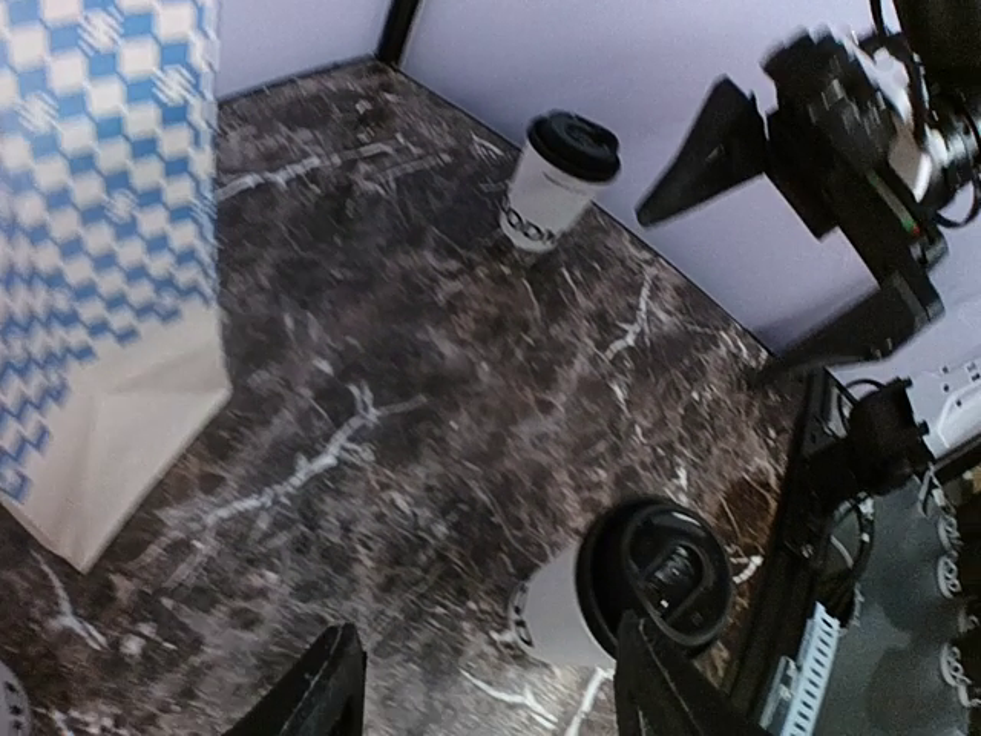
Tell me if the round black lid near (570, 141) is up or down from the bag near (114, 376) in this photo.
Up.
To put the bag near (114, 376) where the round black lid is, should it go right or left in the photo?
Right.
The bag near (114, 376) is fixed in place. Closer to the camera or farther from it: which way does the round black lid have to go to reach it?
Closer.
